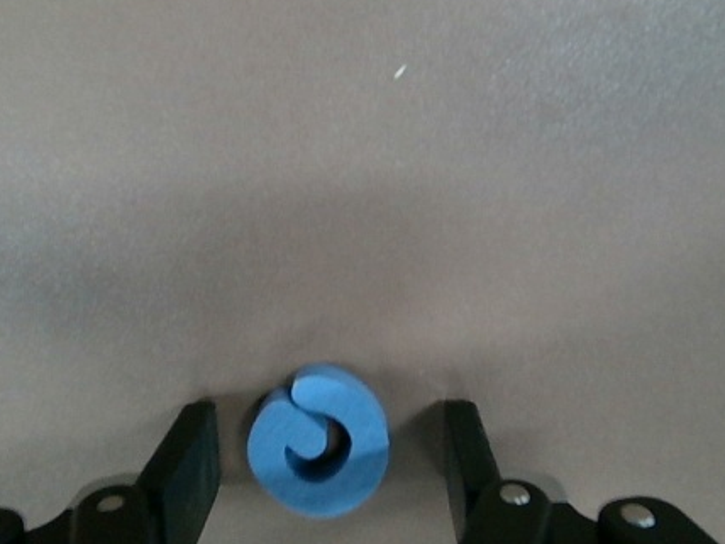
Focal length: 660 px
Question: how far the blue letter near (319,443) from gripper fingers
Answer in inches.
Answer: about 0.7 in

